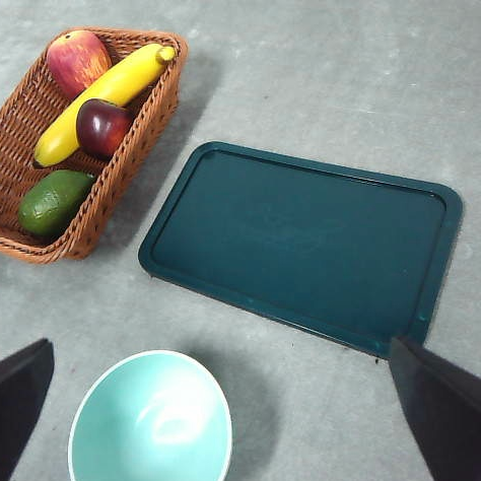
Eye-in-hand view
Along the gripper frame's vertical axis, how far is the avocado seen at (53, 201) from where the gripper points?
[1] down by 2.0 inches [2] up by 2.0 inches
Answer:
1
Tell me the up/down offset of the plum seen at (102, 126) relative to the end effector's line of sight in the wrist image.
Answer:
up by 0.5 inches
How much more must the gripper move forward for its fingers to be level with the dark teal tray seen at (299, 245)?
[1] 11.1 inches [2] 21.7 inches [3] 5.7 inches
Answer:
1
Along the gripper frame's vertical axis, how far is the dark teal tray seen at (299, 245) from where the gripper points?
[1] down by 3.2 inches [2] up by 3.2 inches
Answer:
1
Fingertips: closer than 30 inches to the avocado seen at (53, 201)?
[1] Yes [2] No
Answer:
1
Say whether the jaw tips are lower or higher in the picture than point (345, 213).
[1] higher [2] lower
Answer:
2
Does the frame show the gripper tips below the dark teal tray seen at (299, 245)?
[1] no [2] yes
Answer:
2
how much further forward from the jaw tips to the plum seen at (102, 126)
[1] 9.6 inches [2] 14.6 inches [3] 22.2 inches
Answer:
2
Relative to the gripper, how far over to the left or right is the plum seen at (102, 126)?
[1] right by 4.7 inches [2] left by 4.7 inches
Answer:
2
